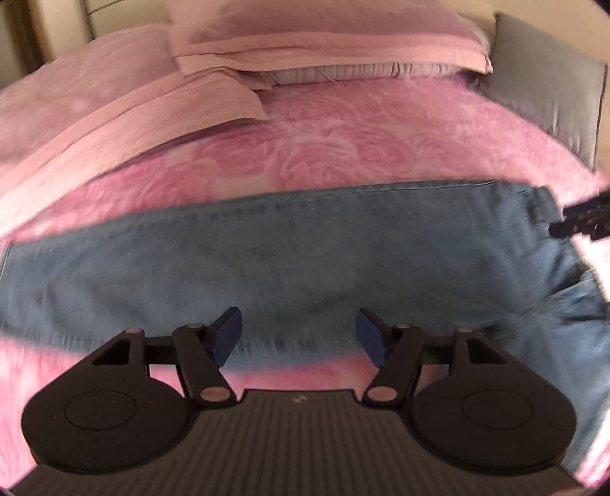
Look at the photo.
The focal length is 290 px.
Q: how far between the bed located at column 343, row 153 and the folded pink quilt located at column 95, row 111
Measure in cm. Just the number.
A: 38.0
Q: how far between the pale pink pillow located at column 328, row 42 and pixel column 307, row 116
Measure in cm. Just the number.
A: 16.7
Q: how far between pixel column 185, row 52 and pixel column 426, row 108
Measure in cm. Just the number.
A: 47.2
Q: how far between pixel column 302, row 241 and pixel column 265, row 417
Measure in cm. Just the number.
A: 26.7
